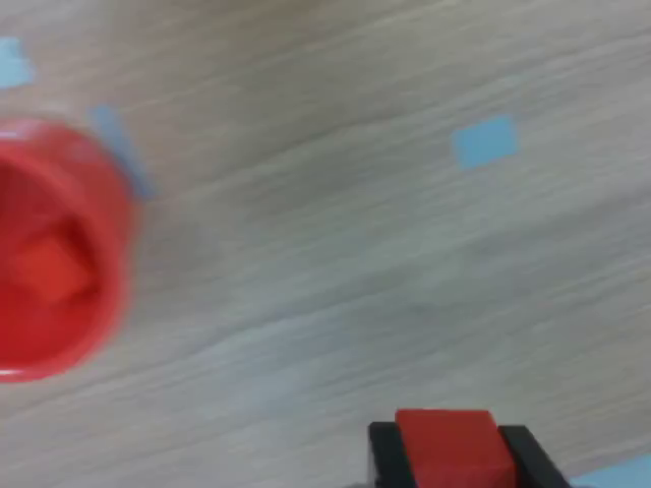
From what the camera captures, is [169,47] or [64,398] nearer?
[169,47]

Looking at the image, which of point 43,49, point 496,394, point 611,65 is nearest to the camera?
point 43,49

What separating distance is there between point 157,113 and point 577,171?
7.69 inches

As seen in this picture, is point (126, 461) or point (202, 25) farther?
point (126, 461)

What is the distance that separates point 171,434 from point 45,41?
0.204 metres

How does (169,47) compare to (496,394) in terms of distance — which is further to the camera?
(496,394)

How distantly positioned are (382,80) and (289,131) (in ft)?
0.153

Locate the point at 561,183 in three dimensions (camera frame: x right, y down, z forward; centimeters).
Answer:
(11.3, -3.0, 29.9)

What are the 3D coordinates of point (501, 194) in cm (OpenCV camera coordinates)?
(8.5, -2.5, 29.9)

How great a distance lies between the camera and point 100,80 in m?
0.263

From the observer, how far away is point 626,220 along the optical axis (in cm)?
30.9

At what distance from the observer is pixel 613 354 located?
340 mm

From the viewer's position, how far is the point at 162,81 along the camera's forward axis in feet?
0.871

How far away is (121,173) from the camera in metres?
0.272

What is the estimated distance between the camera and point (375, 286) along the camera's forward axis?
0.312m

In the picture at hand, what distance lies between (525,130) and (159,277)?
0.608ft

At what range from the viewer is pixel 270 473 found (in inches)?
13.84

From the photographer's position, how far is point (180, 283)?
0.303m

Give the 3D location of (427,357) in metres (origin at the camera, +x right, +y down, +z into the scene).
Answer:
(0.055, 0.059, 0.331)

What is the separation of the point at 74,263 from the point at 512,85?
20.5 cm

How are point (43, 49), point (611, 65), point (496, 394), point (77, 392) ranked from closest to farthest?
point (43, 49), point (611, 65), point (77, 392), point (496, 394)

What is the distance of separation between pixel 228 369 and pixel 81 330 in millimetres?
102

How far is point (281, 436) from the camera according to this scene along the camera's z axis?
13.49 inches
